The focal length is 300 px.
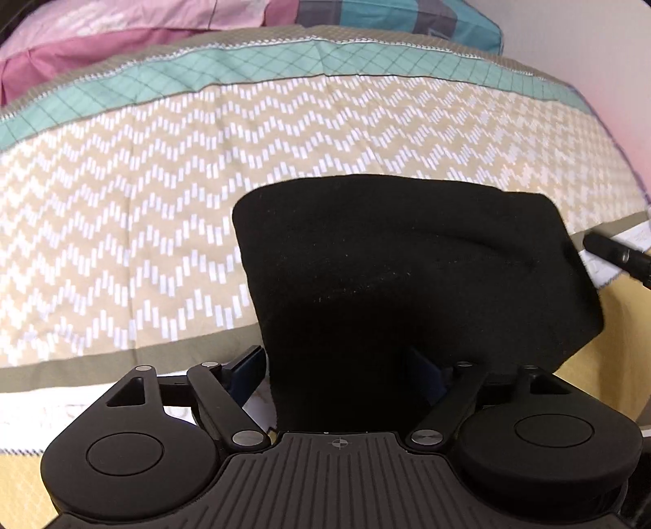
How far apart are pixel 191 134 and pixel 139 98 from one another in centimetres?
10.8

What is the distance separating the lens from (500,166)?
0.294 metres

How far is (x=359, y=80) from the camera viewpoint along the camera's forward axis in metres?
0.304

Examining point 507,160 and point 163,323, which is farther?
point 507,160

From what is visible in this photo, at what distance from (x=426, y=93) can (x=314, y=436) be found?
38.9 cm

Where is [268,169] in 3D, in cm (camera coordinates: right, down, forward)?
(-5.8, -8.9, 24.0)

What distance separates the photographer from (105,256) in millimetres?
180

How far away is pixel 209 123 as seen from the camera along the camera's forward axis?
0.245 m

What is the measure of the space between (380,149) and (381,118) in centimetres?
4.8

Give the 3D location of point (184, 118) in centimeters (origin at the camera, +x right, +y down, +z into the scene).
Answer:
(-15.1, -15.4, 24.1)

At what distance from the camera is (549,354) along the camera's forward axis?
168 mm

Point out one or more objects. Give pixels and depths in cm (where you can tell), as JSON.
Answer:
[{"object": "yellow sheet", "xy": [610, 366]}, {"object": "black pants", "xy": [407, 277]}, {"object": "pale wall", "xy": [589, 61]}, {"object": "patterned bedspread", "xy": [121, 227], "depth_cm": 19.2}]

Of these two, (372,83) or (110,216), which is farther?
(372,83)

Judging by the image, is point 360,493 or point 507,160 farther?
point 507,160

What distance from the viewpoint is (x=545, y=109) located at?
0.393 metres

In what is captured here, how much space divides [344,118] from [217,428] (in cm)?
29.1

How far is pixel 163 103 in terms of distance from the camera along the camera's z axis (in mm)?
244

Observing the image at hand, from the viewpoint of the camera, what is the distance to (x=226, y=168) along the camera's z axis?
0.232m
